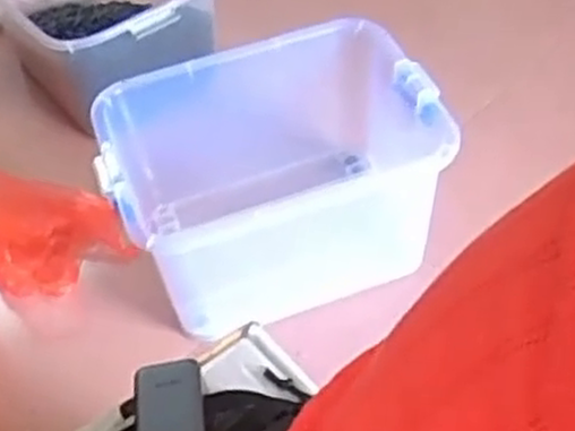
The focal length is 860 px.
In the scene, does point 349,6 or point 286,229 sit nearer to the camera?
point 286,229

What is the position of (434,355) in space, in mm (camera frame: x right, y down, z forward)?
(32, 31, 194)

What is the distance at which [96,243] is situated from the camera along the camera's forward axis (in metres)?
1.418

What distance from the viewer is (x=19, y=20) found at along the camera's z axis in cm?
143.3

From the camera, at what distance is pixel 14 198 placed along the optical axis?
138.6cm

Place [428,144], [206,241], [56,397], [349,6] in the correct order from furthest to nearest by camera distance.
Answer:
[349,6], [428,144], [56,397], [206,241]

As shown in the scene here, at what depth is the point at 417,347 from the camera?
19.9 cm

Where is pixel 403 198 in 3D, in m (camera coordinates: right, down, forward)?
(0.156, -0.024, 1.168)

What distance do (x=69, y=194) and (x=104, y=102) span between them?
22.7 cm

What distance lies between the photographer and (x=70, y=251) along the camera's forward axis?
1.409 meters

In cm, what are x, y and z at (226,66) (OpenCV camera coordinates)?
(-9.3, -23.0, 131.0)

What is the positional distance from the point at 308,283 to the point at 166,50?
0.503m

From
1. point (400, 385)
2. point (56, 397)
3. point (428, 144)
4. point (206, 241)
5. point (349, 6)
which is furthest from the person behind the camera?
point (349, 6)

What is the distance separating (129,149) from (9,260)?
25.3 centimetres

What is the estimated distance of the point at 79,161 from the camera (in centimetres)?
163.3

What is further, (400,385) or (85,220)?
(85,220)

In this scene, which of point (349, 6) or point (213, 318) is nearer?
point (213, 318)

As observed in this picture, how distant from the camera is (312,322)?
1327mm

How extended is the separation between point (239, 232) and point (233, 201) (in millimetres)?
378

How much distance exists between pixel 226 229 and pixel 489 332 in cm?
92.4

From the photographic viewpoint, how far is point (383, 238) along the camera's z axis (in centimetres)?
122.2

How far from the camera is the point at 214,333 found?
50.88 inches

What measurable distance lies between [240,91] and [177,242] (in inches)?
13.68
